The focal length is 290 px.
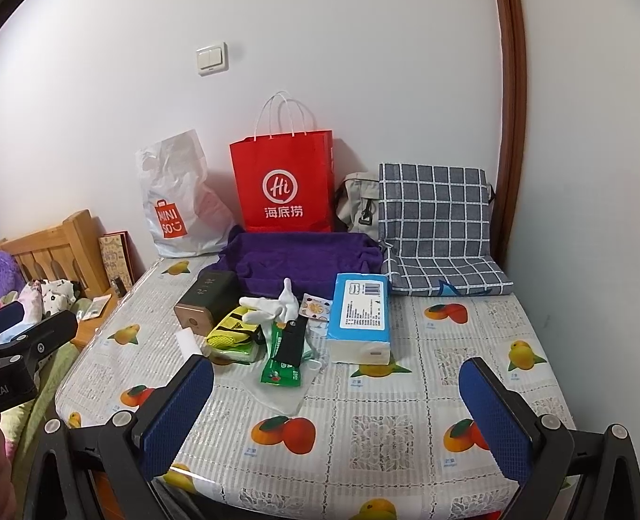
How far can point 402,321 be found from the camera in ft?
1.57

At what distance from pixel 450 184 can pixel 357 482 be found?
0.60 meters

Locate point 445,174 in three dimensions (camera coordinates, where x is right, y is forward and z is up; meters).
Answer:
(0.285, 0.597, 0.199)

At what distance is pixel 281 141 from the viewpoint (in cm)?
61.6

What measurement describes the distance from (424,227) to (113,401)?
2.312 ft

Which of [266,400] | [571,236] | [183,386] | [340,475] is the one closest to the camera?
[183,386]

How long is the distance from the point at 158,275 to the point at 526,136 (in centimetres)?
103.4

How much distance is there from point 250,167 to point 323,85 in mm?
286

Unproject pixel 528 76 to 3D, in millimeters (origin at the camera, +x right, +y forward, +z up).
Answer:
(526, 487, 490)

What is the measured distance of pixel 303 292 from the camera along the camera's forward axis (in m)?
0.54

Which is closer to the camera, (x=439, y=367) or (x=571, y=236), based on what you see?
(x=439, y=367)

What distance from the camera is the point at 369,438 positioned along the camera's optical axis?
303 millimetres

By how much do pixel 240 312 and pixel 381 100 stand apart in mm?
605

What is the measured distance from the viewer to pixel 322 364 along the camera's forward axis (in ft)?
1.36

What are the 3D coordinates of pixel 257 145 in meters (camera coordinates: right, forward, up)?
(-0.147, 0.626, 0.266)

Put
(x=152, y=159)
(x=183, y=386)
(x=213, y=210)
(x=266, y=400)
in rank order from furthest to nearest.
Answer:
(x=213, y=210) > (x=152, y=159) > (x=266, y=400) > (x=183, y=386)

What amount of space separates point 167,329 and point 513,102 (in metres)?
0.98

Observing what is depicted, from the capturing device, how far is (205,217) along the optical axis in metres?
0.67

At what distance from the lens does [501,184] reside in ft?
2.25

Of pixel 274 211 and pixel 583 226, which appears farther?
pixel 274 211

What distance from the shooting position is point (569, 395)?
38.7 cm

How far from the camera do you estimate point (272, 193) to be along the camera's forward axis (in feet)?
2.23

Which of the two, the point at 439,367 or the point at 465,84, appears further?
the point at 465,84
